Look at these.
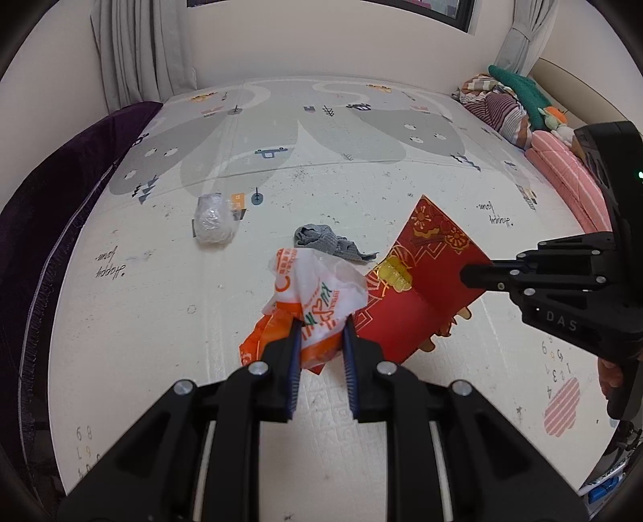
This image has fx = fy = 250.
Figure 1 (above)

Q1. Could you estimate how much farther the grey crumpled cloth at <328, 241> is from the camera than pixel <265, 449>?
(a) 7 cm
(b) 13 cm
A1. (b) 13 cm

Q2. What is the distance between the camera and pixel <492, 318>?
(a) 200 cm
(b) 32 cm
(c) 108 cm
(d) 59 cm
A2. (b) 32 cm

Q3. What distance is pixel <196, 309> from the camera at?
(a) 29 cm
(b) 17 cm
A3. (a) 29 cm

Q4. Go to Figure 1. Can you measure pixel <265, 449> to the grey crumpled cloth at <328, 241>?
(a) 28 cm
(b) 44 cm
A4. (a) 28 cm

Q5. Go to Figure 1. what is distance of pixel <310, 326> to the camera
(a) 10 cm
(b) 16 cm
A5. (a) 10 cm

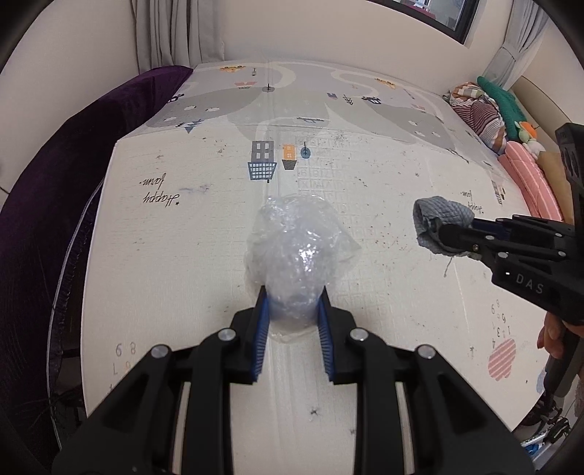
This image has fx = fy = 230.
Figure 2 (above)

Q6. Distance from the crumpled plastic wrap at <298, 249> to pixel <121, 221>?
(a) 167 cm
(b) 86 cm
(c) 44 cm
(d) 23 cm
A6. (c) 44 cm

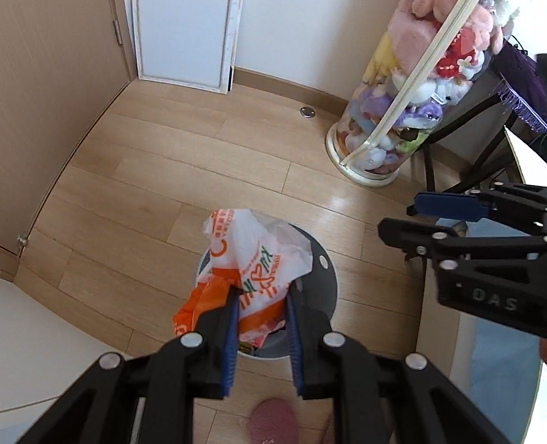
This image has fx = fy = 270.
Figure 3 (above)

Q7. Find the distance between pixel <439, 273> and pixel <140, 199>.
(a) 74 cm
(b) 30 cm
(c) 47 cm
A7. (a) 74 cm

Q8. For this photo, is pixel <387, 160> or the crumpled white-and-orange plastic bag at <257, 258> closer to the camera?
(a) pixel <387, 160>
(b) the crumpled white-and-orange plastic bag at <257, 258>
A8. (b) the crumpled white-and-orange plastic bag at <257, 258>

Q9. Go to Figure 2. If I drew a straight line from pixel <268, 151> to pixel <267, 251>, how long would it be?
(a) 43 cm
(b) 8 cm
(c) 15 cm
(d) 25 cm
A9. (a) 43 cm

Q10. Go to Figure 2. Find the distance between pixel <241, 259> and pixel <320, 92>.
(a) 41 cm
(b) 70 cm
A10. (b) 70 cm

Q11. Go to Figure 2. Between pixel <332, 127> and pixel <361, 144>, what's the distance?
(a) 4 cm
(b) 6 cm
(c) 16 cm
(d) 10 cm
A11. (d) 10 cm

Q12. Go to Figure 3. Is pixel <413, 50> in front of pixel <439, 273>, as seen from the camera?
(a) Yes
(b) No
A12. (b) No

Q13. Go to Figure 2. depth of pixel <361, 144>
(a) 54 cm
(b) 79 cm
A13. (a) 54 cm

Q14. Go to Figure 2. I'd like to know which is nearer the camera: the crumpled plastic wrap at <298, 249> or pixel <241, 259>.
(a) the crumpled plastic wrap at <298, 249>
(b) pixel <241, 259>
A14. (a) the crumpled plastic wrap at <298, 249>

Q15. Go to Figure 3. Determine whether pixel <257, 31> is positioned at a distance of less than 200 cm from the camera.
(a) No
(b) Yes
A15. (b) Yes

